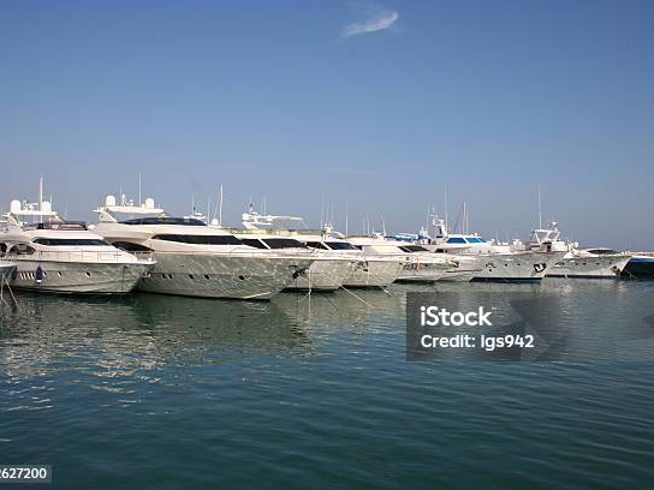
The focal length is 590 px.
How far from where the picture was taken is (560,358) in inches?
657

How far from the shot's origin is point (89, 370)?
46.4 ft

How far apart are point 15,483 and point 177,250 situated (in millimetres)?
23493

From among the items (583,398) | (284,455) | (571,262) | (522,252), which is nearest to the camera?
(284,455)

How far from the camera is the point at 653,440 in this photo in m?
9.63

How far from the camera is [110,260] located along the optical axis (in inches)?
1162

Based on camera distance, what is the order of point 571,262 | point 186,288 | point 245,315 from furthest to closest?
point 571,262
point 186,288
point 245,315

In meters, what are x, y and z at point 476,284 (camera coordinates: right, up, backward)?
(12.92, -3.38, -50.63)

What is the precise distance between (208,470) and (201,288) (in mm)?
22777

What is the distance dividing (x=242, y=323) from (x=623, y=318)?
1705 cm

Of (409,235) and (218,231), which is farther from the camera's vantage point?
(409,235)

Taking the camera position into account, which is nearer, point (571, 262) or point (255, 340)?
point (255, 340)

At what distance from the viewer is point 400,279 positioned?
4791cm

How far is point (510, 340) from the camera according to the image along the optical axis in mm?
20951

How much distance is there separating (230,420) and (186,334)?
9731mm

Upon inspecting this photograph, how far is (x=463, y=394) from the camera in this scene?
12.5m

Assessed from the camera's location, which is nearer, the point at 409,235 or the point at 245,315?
the point at 245,315

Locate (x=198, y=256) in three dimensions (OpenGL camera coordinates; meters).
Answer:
(-6.49, -0.58, -30.09)

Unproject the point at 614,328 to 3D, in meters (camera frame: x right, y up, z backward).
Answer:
(11.46, -3.33, -23.23)

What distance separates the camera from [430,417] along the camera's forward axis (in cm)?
1083

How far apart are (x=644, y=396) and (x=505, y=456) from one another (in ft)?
18.3

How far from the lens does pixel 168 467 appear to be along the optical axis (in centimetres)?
831

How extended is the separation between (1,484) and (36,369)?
687 centimetres
